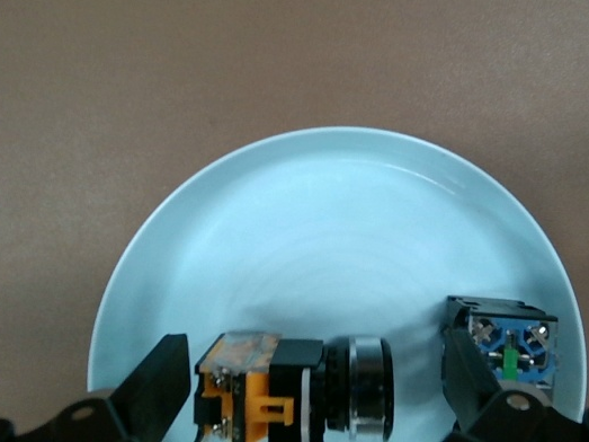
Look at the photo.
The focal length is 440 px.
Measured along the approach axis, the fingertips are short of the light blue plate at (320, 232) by 1.7 centimetres.
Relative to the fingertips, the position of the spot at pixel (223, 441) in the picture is lower.
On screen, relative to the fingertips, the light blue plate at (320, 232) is higher.
